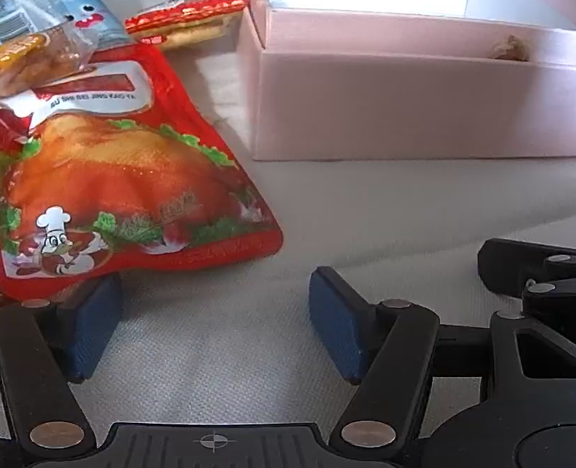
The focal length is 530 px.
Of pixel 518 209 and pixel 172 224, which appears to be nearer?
pixel 172 224

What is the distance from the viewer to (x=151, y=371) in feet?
0.486

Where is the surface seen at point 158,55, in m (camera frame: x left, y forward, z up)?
(0.058, 0.225, 0.081)

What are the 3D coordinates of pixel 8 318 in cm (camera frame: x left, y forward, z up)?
(5.2, 8.9, -1.7)

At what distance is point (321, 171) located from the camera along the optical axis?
225 mm

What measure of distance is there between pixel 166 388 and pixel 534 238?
157 mm

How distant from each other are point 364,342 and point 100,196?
102mm

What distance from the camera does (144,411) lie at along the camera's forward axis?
13.8 cm

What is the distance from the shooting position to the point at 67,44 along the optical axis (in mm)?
192

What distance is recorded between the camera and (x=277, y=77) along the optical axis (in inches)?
7.73

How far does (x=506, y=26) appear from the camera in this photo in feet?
0.643

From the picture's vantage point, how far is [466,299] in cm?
18.1

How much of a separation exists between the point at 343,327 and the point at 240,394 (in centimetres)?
4.7

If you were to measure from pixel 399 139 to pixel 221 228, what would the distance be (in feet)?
0.310

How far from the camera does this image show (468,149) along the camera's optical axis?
9.28 inches

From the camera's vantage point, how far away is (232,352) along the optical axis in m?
0.157

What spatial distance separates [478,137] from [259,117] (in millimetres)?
103

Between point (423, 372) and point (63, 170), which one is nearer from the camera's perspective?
point (423, 372)

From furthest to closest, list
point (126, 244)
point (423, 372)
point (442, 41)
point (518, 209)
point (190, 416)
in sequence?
1. point (518, 209)
2. point (442, 41)
3. point (126, 244)
4. point (190, 416)
5. point (423, 372)

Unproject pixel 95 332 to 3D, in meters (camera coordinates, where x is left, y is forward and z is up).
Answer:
(0.043, 0.113, -0.023)

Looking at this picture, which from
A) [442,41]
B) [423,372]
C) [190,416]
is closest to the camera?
[423,372]

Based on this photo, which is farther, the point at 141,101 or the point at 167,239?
the point at 141,101

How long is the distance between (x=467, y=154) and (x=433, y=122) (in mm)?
29
